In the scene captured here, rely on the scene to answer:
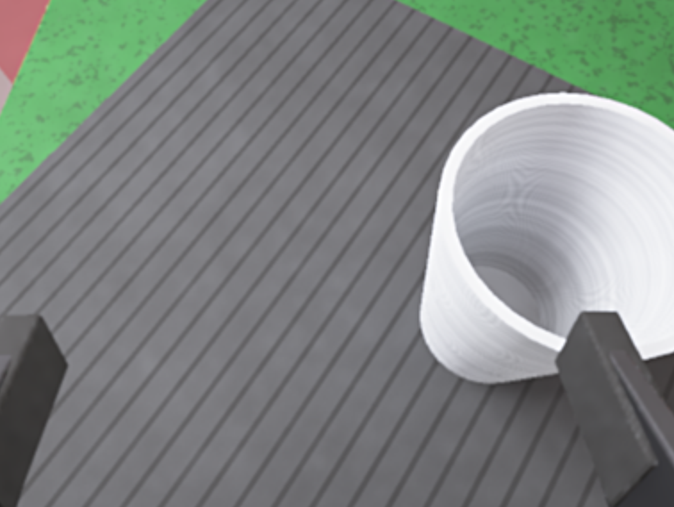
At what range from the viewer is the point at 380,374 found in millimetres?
227

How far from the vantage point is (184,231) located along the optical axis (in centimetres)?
25.0

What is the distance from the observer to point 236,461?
213 millimetres

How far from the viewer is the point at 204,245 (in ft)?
0.81

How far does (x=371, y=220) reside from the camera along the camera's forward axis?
0.25 m

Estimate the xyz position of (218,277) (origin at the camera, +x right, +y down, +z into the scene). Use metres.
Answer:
(-0.053, 0.011, 0.242)

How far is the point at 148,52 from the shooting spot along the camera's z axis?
0.29 meters

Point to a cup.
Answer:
(573, 236)

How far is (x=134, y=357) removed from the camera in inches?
8.96

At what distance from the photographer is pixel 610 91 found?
283 mm
